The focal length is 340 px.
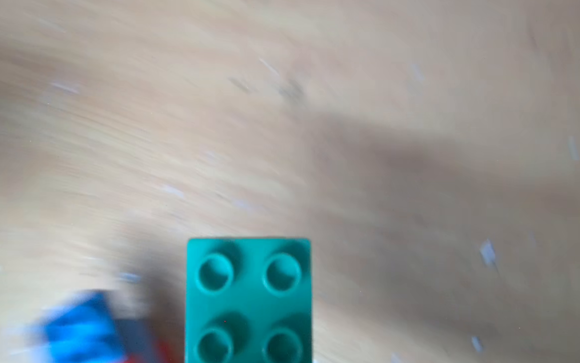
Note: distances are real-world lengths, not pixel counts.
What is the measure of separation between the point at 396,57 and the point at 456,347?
0.16 meters

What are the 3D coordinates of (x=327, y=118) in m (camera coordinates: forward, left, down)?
(0.216, -0.021, -0.036)

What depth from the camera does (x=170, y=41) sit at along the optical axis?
9.12 inches

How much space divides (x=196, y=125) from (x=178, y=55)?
0.05 m

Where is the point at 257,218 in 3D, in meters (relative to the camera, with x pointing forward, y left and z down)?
(0.200, 0.021, 0.021)

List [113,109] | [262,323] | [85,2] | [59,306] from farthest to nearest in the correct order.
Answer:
[85,2] > [113,109] > [59,306] > [262,323]

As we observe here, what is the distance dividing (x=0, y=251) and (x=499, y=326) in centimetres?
29.9

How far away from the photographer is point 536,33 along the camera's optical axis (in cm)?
23.0

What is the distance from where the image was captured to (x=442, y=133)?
0.21m

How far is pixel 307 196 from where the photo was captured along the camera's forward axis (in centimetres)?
20.4

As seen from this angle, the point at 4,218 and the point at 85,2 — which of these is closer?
the point at 4,218

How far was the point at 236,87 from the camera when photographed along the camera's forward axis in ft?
0.73

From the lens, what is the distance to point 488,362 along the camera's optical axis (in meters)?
0.18

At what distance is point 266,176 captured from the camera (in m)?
0.21

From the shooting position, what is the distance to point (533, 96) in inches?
8.65

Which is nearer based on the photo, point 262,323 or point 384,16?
point 262,323

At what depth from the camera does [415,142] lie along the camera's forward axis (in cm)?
21.3

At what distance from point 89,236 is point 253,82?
0.465ft

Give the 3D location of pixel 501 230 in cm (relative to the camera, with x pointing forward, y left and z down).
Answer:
(20.0, -11.1, 2.5)

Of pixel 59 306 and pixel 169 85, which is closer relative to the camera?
pixel 59 306

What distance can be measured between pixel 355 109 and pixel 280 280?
156 millimetres

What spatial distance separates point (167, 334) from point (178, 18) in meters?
0.20

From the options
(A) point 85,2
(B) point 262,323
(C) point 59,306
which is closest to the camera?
(B) point 262,323
